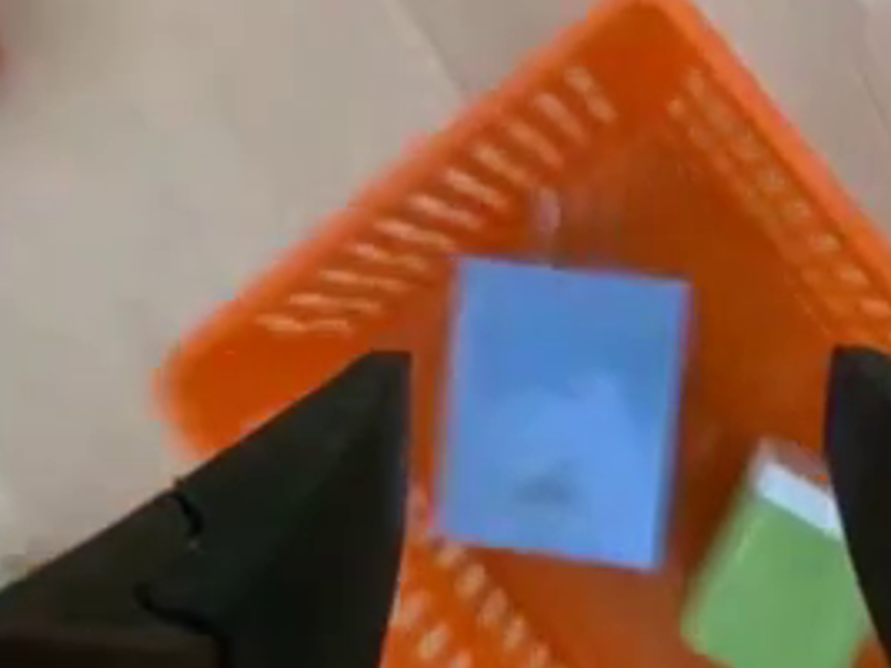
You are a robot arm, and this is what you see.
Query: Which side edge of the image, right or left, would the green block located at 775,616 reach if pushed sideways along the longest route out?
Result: Left
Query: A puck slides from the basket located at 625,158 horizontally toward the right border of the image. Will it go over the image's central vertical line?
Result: No
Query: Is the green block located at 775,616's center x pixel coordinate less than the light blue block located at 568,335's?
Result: No
